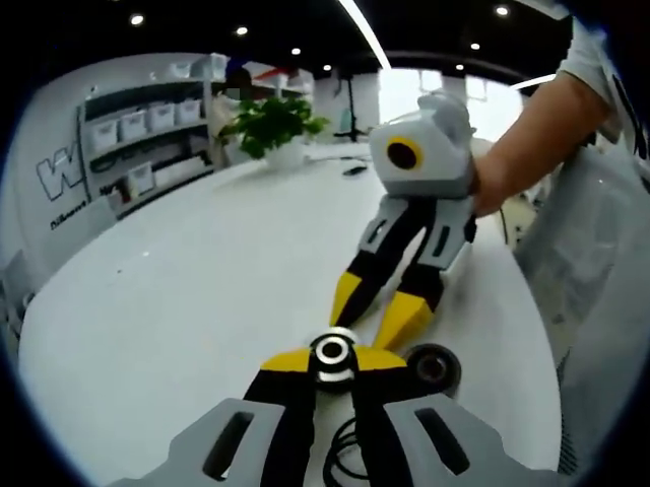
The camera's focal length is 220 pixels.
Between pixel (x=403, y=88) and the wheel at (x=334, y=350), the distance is 511.8 centimetres.
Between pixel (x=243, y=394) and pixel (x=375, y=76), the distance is 523.7 centimetres.
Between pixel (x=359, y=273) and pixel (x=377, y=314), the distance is 3.9 centimetres.
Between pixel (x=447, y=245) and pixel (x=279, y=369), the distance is 12.4 centimetres.
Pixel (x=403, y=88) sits 349.3 centimetres from the camera.
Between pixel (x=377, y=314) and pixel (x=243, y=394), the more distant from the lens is pixel (x=377, y=314).
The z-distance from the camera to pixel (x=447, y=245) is 13.1 centimetres.
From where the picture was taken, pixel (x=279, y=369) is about 8.2 centimetres away.
